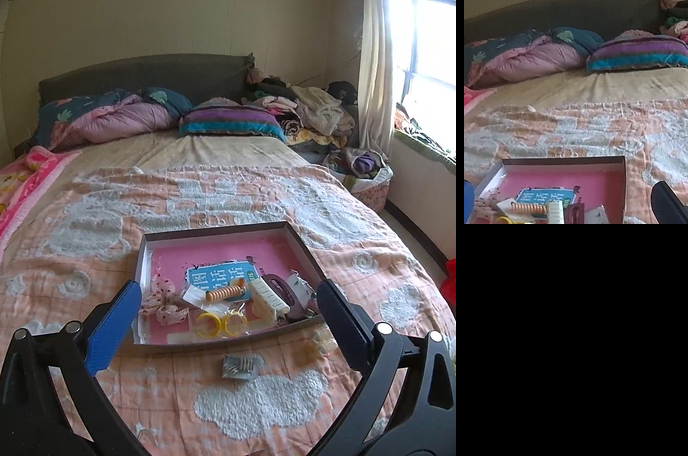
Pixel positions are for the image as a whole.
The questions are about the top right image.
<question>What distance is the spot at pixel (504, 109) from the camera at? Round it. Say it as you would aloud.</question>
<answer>ninety-seven centimetres</answer>
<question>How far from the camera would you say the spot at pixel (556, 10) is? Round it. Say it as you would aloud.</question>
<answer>two hundred five centimetres</answer>
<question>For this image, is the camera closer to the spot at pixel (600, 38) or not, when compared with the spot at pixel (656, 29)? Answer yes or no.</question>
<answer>yes</answer>
